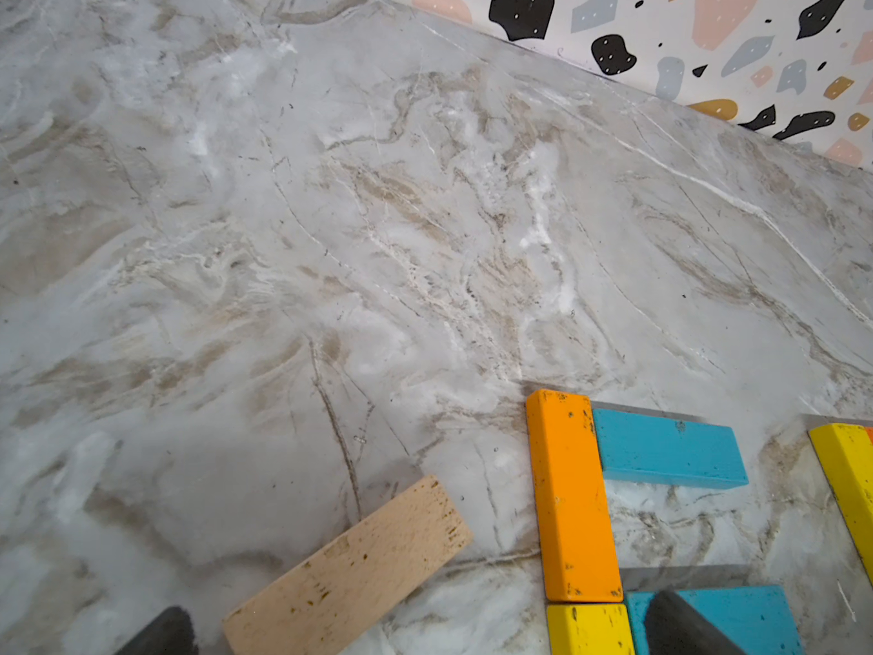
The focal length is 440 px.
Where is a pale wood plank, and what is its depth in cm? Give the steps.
Pixel: (348, 591)
Edge pixels: (318, 551), (373, 625)
Span in pixels = sqrt((373 - 318)^2 + (625 - 551)^2) = 92 px
Physical span: about 3.0 cm
Distance from the camera = focal length * physical span / span in pixels = 440 * 3.0 / 92 = 14.3 cm
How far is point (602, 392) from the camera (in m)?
0.240
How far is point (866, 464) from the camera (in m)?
0.258
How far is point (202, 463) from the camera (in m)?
0.167
